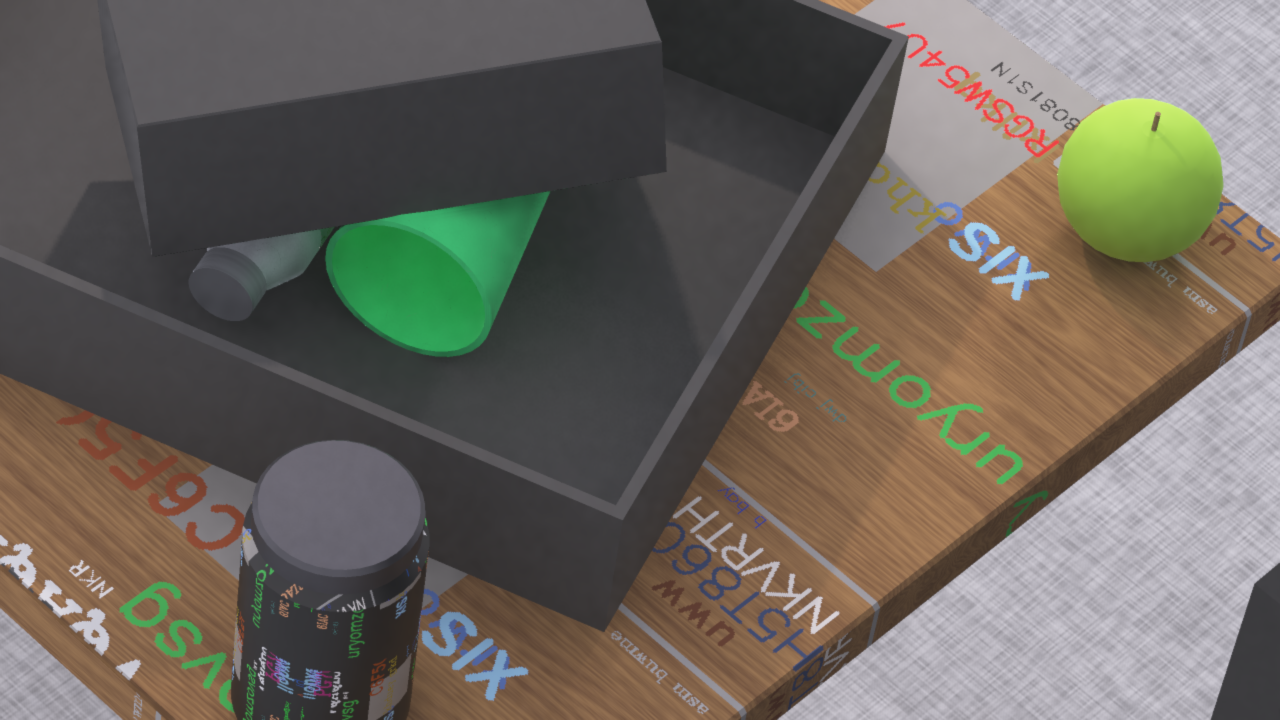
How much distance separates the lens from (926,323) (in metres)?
2.263

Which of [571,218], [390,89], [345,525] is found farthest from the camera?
[571,218]

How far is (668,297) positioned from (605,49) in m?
0.154

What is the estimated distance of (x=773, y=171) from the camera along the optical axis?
2.306 m

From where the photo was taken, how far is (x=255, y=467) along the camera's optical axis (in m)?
2.163

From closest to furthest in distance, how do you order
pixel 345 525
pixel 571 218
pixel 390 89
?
1. pixel 345 525
2. pixel 390 89
3. pixel 571 218

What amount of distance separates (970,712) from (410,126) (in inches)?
41.91

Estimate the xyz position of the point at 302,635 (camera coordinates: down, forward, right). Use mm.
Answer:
(105, 2011, -129)

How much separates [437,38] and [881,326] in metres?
0.247

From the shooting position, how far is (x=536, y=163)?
216.7 cm

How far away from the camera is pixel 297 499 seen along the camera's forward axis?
2.003 meters

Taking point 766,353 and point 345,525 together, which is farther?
point 766,353

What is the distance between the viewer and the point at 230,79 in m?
2.131

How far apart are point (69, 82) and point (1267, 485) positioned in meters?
1.167

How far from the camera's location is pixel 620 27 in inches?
84.63

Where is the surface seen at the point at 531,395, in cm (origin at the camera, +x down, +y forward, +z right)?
(1.5, 221.1, -4.6)

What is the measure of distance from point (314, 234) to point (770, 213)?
20.9 cm

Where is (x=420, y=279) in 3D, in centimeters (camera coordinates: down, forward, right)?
(-3.4, 223.5, -9.3)

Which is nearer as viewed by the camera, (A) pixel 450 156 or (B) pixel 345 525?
(B) pixel 345 525

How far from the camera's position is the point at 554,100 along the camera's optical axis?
2148 millimetres

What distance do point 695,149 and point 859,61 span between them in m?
0.084

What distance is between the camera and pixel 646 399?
2.216m
